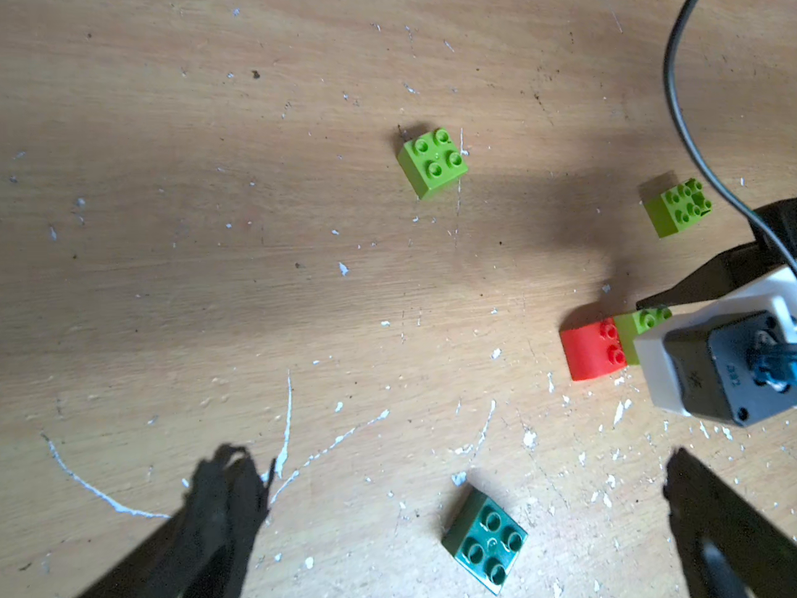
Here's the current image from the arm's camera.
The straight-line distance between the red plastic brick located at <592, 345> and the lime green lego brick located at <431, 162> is sixteen centimetres.
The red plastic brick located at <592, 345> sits twenty-eight centimetres from the camera.
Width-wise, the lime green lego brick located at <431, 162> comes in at four centimetres.
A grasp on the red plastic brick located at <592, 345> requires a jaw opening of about four centimetres.
